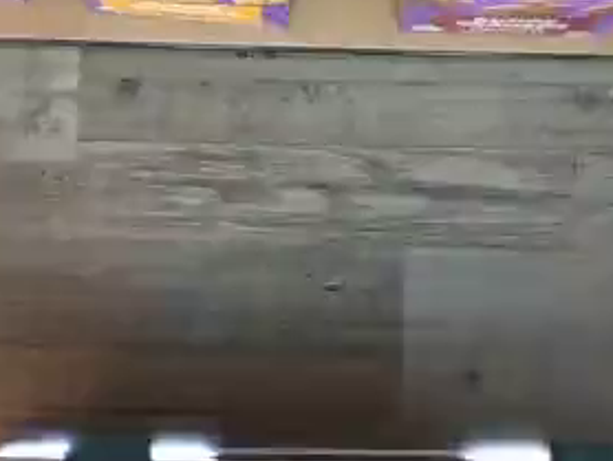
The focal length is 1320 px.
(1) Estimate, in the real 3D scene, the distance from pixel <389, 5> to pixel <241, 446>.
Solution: About 34.3 cm.
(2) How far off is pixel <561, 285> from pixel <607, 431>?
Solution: Best guess: 11.4 cm.
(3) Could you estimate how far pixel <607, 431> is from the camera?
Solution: Estimated at 100.0 cm.
